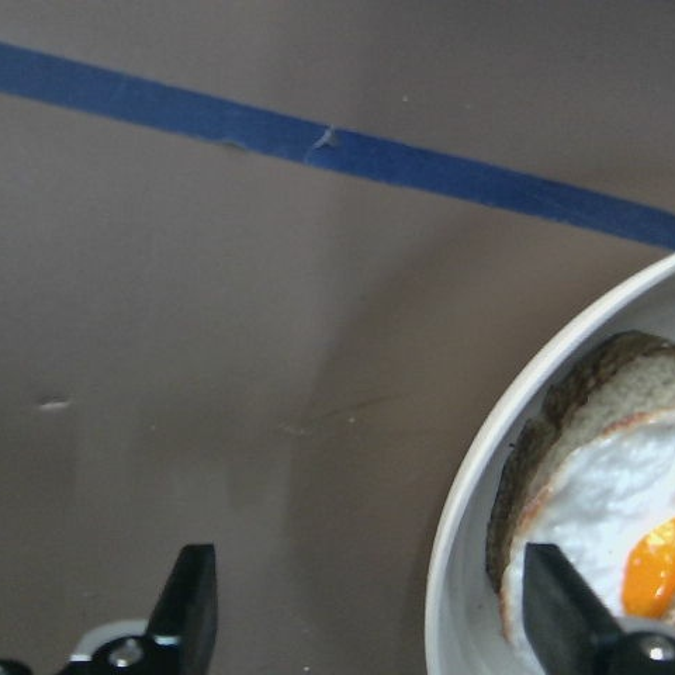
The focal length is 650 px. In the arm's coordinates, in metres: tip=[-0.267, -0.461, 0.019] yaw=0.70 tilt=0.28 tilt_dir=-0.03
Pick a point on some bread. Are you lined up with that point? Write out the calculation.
Bread: at (639, 373)
Going straight down, the gripper lands at: (341, 520)
Gap right in the image: about 0.077 m
Gap up in the image: about 0.043 m
Image right, in the arm's axes = (cos(yaw), sin(yaw)) = (cos(0.70), sin(0.70)) = (0.765, 0.644)
Image up, in the arm's axes = (-sin(yaw), cos(yaw)) = (-0.644, 0.765)
Move = gap right * image right + gap up * image up = 0.077 * (0.765, 0.644) + 0.043 * (-0.644, 0.765) = (0.031, 0.082) m
Goal = tip + move = (-0.267, -0.461) + (0.031, 0.082) = (-0.236, -0.379) m
Length of the move = sqrt(0.031^2 + 0.082^2) = 0.088 m
Lined up (within 0.02 m)? 0.088 >= 0.02, so no
